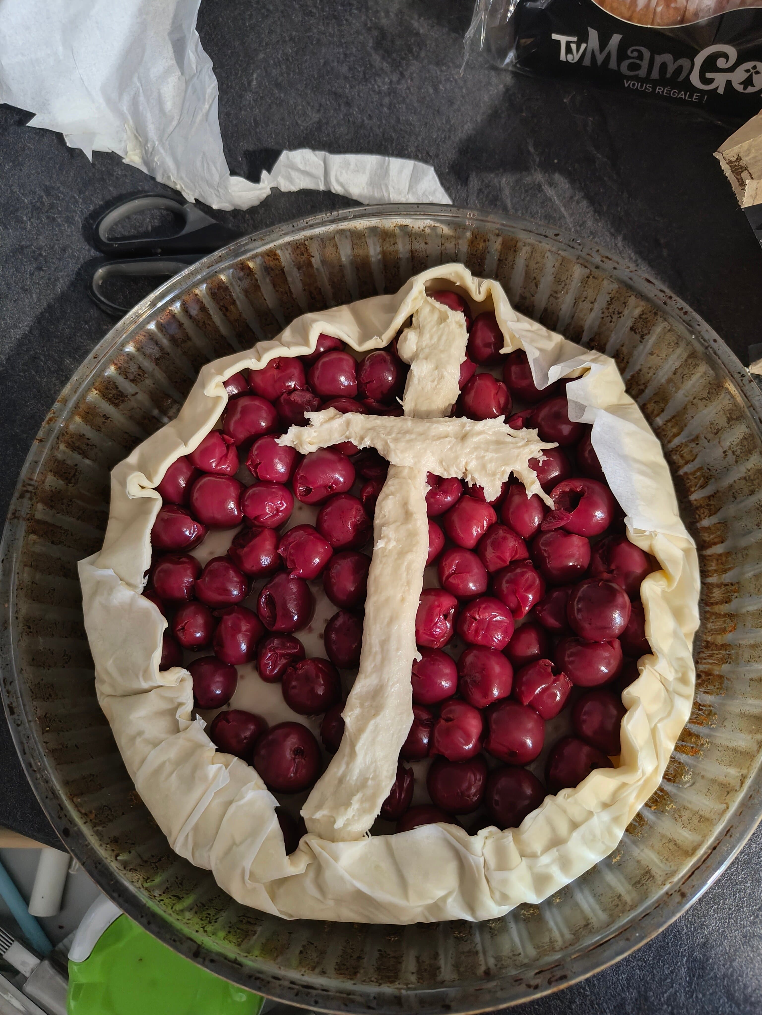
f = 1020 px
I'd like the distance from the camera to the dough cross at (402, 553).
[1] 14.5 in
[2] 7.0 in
[1] 14.5 in
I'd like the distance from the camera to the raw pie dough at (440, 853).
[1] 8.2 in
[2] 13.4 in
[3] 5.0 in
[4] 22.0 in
[2] 13.4 in
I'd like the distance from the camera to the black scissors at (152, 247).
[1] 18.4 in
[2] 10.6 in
[1] 18.4 in
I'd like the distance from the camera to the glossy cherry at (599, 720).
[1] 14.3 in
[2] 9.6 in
[1] 14.3 in
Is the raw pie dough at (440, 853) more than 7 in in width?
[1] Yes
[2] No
[1] Yes
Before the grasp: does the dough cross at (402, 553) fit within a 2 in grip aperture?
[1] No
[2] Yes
[1] No
